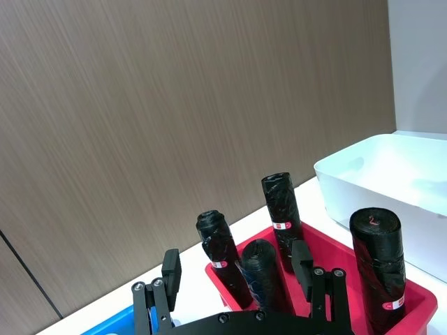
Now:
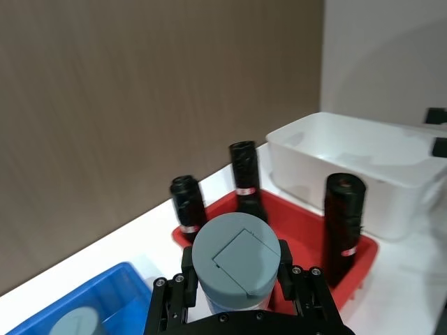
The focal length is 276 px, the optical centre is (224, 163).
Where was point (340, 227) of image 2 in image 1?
[373, 274]
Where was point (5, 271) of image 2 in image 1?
[77, 291]
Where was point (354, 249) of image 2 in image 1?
[398, 302]
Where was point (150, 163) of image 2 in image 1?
[199, 196]
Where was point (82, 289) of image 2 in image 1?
[119, 315]
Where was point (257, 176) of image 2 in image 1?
[294, 209]
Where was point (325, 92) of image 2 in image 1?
[399, 109]
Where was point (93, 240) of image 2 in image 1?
[149, 268]
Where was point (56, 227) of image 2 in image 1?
[115, 255]
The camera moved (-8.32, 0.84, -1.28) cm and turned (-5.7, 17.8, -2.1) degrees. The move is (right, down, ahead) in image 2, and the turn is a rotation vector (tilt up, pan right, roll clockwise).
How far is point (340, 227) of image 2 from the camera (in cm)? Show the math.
Match in image 1: (373, 274)
Lens distortion: small
Without the rotation = (373, 274) rotated by (5.7, -17.8, 2.1) degrees = (270, 237)
Disparity in x = 270 - 340 = -70 px
Pixels from centre = 270 - 224 = 46 px
Depth = (focal length * move right - pixels from centre * move ahead) / disparity = (276 * (-8.32) - 46 * (-1.28)) / (-70) = (-2296.32 - (-58.88)) / (-70) = -2237.44 / (-70) = 32.0 cm
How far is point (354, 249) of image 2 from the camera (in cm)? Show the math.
Match in image 1: (398, 302)
Lens distortion: small
Without the rotation = (398, 302) rotated by (5.7, -17.8, 2.1) degrees = (287, 258)
Disparity in x = 287 - 354 = -67 px
Pixels from centre = 287 - 224 = 63 px
Depth = (focal length * move right - pixels from centre * move ahead) / disparity = (276 * (-8.32) - 63 * (-1.28)) / (-67) = (-2296.32 - (-80.64)) / (-67) = -2215.68 / (-67) = 33.1 cm
